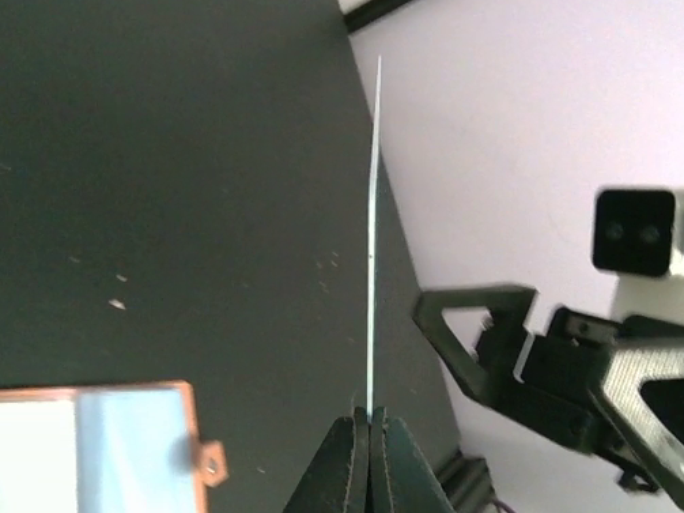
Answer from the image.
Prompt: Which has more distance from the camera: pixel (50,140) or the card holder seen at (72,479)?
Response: Pixel (50,140), it's more distant.

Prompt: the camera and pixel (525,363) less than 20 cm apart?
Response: No

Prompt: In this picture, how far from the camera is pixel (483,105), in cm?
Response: Depth: 80.2 cm.

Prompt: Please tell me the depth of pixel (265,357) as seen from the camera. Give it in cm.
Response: 43.3 cm from the camera.

